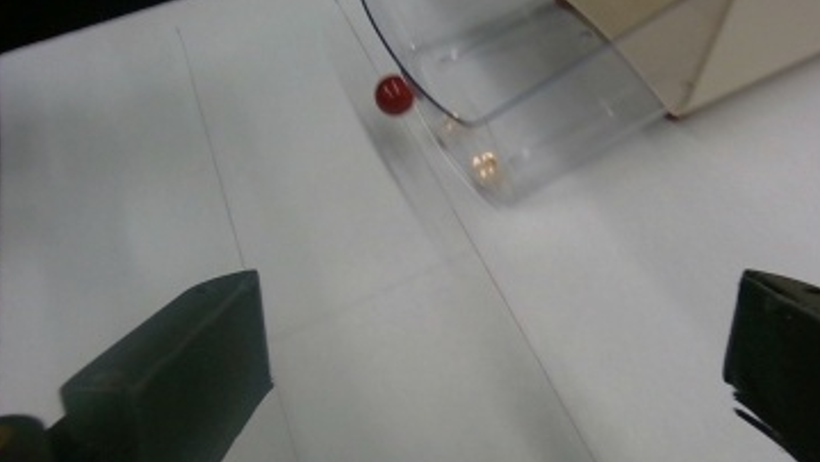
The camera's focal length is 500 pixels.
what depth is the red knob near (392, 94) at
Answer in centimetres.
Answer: roughly 21 cm
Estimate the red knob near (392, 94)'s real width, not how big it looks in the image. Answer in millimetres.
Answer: roughly 17 mm
